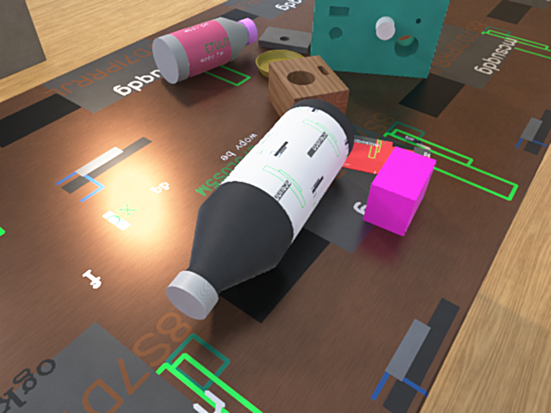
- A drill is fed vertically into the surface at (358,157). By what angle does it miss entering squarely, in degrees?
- 0°
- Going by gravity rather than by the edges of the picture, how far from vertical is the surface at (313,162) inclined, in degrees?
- 46°
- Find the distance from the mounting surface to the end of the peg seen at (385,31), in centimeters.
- 1.4 cm
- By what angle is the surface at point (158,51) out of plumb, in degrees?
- 0°
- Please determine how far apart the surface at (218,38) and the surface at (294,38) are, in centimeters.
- 12.7 cm
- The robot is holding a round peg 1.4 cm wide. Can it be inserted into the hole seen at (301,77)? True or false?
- true
